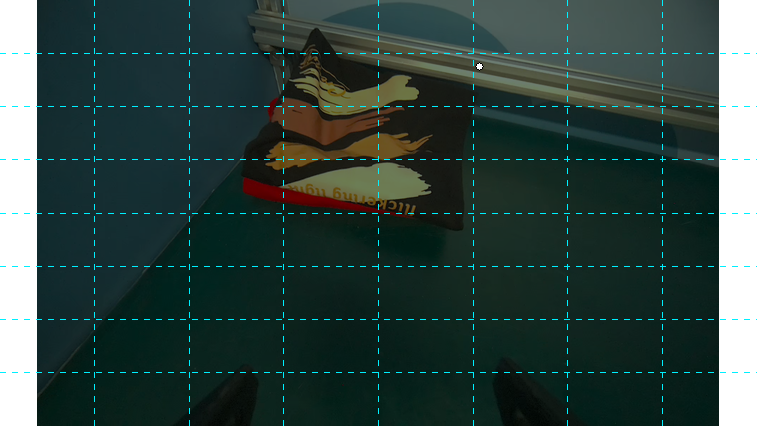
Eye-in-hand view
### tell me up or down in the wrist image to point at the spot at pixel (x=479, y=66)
Up.

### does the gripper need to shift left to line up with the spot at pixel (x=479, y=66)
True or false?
False.

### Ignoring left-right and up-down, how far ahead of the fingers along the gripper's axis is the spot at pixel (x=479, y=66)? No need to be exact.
302 millimetres.

